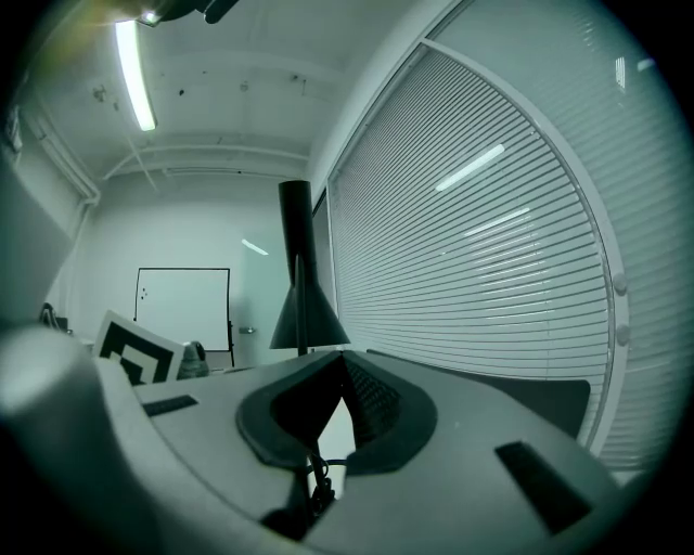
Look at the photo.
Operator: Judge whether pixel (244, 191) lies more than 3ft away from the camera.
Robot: Yes
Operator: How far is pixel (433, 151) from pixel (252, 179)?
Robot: 8.3ft
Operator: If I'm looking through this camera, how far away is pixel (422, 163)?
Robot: 1.6ft
